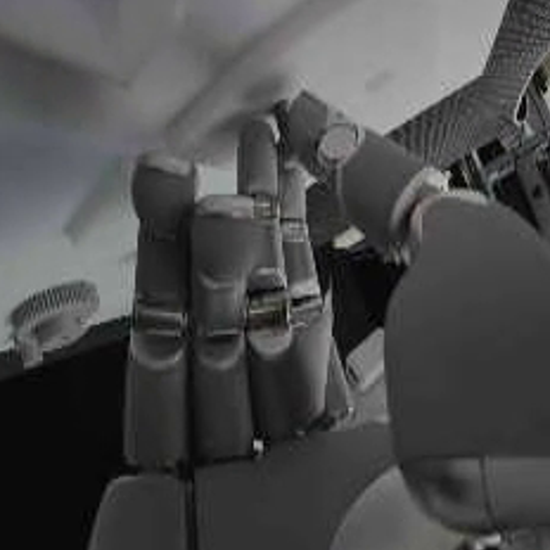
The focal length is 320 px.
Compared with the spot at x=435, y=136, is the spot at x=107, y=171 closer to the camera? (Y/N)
Y
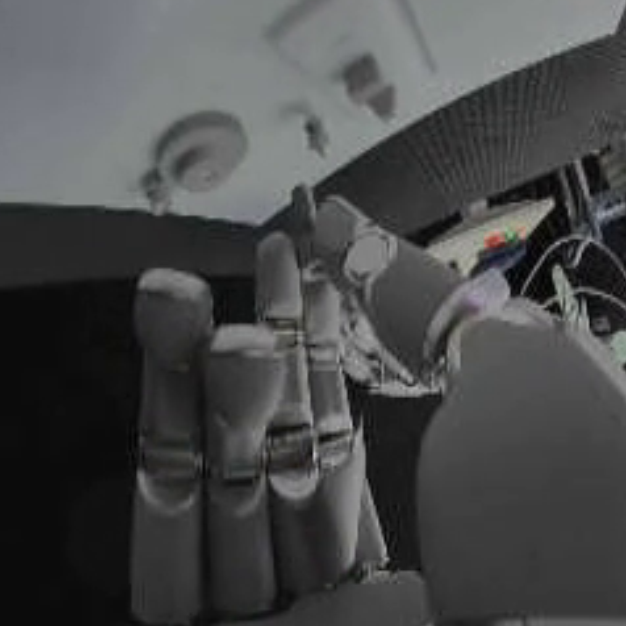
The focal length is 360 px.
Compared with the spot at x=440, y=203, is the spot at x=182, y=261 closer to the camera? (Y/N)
Y
